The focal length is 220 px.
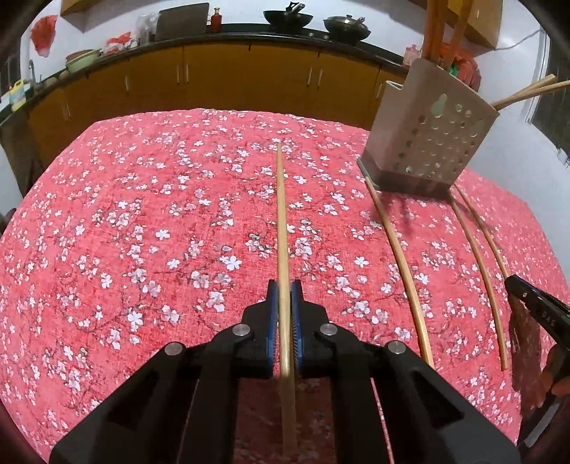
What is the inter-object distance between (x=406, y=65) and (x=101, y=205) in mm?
2076

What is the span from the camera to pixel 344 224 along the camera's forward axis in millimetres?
173

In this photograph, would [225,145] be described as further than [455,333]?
Yes

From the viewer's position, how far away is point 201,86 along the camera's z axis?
1000 mm

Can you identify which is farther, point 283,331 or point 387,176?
point 387,176

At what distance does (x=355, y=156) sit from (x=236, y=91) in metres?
1.138

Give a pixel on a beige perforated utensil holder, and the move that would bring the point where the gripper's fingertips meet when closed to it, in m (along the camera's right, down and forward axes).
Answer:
[431,136], offset (0.141, -0.126, 0.030)

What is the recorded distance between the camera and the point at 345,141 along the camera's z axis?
0.270 meters

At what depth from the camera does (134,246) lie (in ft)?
0.429

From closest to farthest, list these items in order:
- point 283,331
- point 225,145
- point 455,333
1. point 283,331
2. point 455,333
3. point 225,145

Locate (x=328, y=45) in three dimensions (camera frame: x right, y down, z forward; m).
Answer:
(0.240, -1.013, 0.857)

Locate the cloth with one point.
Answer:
[374, 276]

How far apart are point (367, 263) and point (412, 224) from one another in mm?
80

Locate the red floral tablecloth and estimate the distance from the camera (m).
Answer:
(142, 222), 0.145 m

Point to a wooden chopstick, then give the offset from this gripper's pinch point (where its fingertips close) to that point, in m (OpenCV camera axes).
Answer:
(281, 222), offset (-0.002, -0.042, 0.025)

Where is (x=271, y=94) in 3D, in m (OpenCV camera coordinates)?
(-0.074, -0.793, 1.091)

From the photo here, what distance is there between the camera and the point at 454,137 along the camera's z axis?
15.9cm

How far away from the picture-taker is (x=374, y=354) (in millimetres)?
65

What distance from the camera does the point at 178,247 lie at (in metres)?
0.138

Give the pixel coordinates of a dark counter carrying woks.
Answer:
(283, 36)

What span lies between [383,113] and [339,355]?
0.212 meters

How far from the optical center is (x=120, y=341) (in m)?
0.090
